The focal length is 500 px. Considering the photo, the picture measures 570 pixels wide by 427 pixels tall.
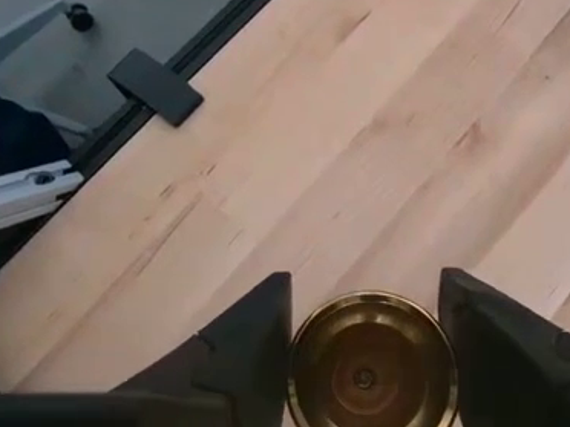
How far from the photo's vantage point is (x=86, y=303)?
276 mm

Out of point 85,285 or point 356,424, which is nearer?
point 356,424

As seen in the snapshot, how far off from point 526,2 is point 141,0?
4.263 feet

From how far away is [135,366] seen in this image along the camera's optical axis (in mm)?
262

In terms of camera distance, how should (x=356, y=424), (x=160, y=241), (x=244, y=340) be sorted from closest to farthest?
(x=244, y=340), (x=356, y=424), (x=160, y=241)

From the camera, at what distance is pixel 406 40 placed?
11.55 inches

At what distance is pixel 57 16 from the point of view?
135.1cm

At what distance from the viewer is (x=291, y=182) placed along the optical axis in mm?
278

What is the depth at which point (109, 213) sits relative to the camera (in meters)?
0.29

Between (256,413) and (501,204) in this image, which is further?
(501,204)

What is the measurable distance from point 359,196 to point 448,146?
5.7 centimetres

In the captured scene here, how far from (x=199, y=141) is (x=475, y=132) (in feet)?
0.52

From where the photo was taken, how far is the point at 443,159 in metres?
0.27

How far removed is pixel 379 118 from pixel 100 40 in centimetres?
127.6

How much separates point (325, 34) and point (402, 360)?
9.79 inches

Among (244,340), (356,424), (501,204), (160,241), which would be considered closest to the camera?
(244,340)

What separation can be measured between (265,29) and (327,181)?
0.11 metres

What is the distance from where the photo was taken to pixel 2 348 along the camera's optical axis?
27.6cm

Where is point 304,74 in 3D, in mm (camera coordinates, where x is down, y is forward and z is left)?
(-83, 297, -12)

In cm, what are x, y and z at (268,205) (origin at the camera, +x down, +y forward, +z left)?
(-0.4, 27.7, 0.8)

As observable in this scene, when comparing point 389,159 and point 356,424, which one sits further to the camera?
point 389,159

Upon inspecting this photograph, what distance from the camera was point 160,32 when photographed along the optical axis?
1.34 metres

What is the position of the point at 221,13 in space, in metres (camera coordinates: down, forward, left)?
(-0.128, 0.319, 0.040)
